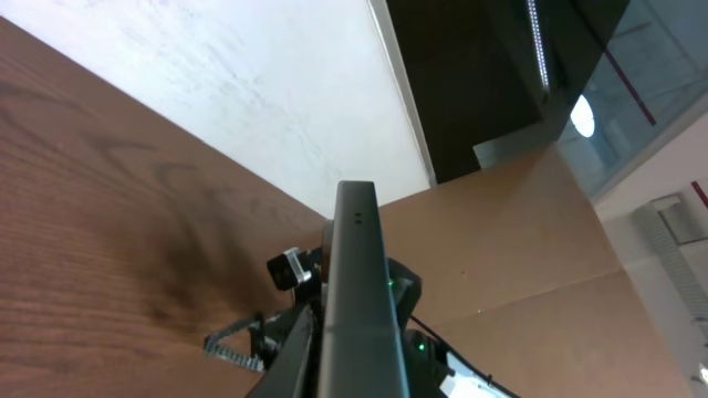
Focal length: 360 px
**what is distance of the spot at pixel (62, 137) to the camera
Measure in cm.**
38.7 cm

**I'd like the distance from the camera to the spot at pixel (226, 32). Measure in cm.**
46.5 cm

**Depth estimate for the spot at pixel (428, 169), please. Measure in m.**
1.072 m

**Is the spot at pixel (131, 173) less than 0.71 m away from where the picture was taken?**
yes

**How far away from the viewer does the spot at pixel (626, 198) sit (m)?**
2.619 m

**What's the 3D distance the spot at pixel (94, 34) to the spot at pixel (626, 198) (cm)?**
318.6 cm

